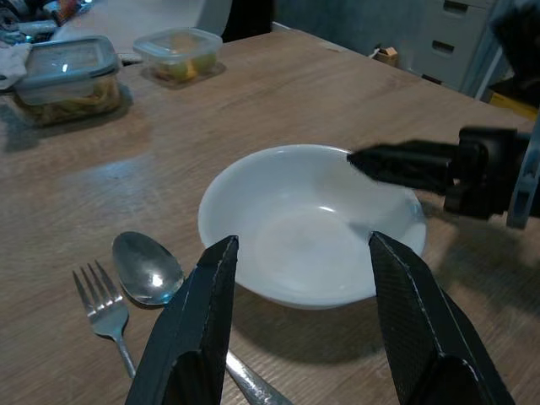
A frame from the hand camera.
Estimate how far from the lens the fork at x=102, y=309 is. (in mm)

Around 225 millimeters.

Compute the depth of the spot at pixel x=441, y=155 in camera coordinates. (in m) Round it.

Around 0.20 meters.

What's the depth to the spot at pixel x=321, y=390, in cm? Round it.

Around 19 centimeters.

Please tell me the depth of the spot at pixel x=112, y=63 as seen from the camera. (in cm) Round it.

Around 41 centimeters.

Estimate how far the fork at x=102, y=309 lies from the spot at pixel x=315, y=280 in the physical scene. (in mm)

Around 143 millimeters.

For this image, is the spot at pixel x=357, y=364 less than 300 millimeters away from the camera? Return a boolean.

True

